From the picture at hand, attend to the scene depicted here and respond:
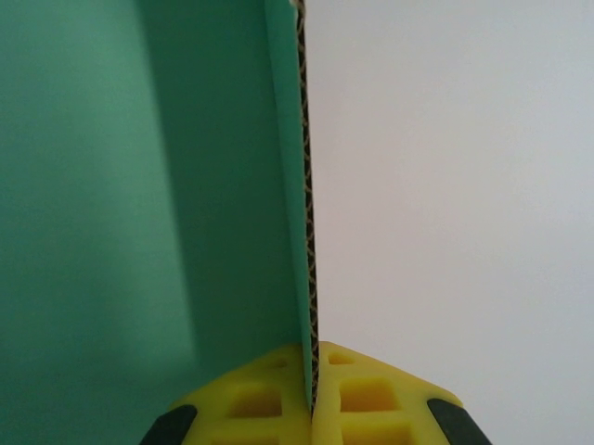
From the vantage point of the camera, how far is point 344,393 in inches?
2.76

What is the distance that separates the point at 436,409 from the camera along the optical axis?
6.0 centimetres

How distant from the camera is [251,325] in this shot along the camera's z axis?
8.8cm

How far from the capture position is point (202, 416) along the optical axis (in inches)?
2.42

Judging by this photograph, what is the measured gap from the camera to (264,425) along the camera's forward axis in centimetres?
5.9

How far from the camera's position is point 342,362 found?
7.9 cm

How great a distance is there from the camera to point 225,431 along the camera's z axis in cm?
5.8
